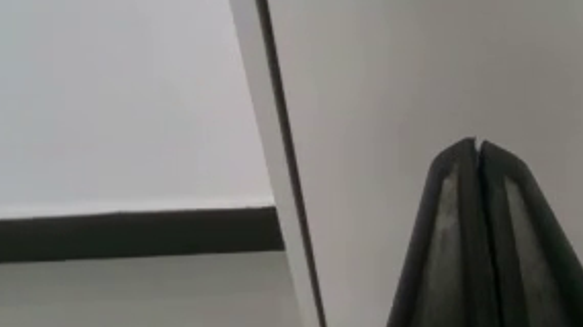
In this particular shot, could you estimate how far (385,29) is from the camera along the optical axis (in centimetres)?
22.3

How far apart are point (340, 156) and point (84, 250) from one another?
552 millimetres

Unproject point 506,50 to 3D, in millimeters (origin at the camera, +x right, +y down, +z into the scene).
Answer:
(75, -40, 226)

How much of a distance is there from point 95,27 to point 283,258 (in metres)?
0.301

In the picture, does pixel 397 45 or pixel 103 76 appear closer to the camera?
pixel 397 45

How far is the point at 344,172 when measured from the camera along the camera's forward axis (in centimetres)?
27.1

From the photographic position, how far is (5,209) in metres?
0.731

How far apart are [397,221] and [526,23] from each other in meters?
0.109

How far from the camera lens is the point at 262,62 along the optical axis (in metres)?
0.231

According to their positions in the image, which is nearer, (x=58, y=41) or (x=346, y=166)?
(x=346, y=166)

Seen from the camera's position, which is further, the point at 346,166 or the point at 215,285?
the point at 215,285

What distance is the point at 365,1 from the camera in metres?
0.216

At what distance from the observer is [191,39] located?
0.569 m

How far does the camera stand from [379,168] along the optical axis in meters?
0.269

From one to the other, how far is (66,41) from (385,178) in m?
0.389

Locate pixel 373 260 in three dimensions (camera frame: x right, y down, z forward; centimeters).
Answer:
(3.9, 4.5, 31.3)

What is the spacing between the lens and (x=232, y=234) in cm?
72.3

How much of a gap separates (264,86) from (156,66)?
0.370 metres

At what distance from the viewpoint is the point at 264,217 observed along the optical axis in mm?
701

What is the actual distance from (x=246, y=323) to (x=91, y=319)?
0.515ft

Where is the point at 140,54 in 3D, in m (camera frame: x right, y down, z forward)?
(-0.118, -0.089, 0.584)
